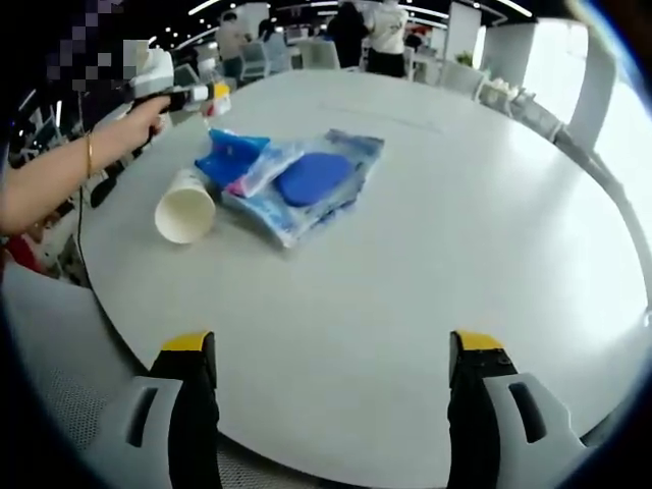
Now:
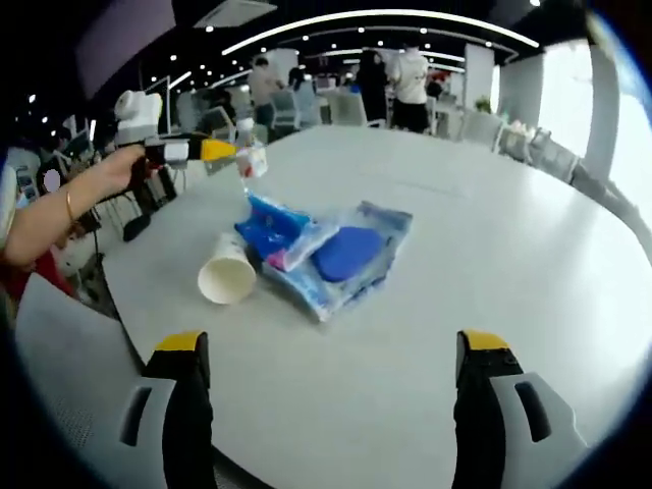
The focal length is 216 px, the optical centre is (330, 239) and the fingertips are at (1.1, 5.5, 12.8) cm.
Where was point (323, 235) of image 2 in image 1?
[285, 159]
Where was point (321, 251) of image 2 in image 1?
[284, 175]
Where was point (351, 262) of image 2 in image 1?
[318, 186]
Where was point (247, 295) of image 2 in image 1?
[208, 231]
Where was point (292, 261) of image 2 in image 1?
[253, 186]
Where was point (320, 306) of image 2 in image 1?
[284, 230]
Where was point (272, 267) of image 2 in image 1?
[231, 195]
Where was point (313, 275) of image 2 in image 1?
[276, 200]
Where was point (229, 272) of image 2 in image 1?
[187, 206]
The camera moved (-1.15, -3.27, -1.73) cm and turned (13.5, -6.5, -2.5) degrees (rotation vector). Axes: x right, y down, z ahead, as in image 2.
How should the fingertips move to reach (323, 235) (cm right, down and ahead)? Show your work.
Match in image 1: (285, 159)
Lens distortion: too large to triangulate
Estimated depth ≈ 26.5 cm
Right of the camera = (x − centre x) × depth ÷ focal length = (323 − 330) × 26.5 ÷ 216 = -0.9 cm
Down from the camera = (y − centre y) × depth ÷ focal length = (235 − 239) × 26.5 ÷ 216 = -0.5 cm
Offset = (right, down, depth) − fingertips = (-0.9, -0.5, 26.5) − (1.1, 5.5, 12.8) = (-2.0, -6.0, 13.7) cm
Between the fingers? no
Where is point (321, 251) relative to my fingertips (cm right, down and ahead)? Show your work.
Match in image 1: (284, 175)
Lens distortion: too large to triangulate
Estimated depth ≈ 28.6 cm
Right of the camera = (x − centre x) × depth ÷ focal length = (321 − 330) × 28.6 ÷ 216 = -1.2 cm
Down from the camera = (y − centre y) × depth ÷ focal length = (251 − 239) × 28.6 ÷ 216 = 1.6 cm
Offset = (right, down, depth) − fingertips = (-1.2, 1.6, 28.6) − (1.1, 5.5, 12.8) = (-2.3, -3.9, 15.8) cm
Between the fingers? no
